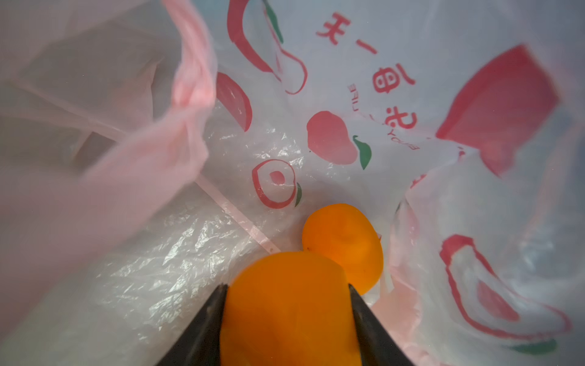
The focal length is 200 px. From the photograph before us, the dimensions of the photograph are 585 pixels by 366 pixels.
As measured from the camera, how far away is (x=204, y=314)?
0.241ft

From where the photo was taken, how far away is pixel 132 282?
0.180m

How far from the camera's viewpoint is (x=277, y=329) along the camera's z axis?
68mm

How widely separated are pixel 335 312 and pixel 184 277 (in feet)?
0.542

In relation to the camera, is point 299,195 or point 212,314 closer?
point 212,314

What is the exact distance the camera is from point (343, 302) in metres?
0.078

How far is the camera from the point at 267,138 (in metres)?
0.211

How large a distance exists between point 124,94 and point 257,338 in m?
0.213

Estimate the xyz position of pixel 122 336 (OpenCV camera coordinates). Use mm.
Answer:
(-140, 126, 176)

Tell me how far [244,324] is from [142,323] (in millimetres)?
171

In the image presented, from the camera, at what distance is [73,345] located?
0.551 feet

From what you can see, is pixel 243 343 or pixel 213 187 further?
pixel 213 187

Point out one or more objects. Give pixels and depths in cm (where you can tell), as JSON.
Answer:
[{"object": "plastic bag", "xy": [177, 253], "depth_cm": 18.9}, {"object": "loose pink handle strap", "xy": [189, 80]}]

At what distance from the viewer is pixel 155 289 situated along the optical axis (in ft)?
0.603

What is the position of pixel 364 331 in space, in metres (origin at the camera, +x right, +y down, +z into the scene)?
(0.028, 0.050, 0.072)

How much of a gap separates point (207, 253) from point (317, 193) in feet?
0.402

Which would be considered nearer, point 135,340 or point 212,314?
point 212,314

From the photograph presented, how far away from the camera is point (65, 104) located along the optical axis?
0.573 ft
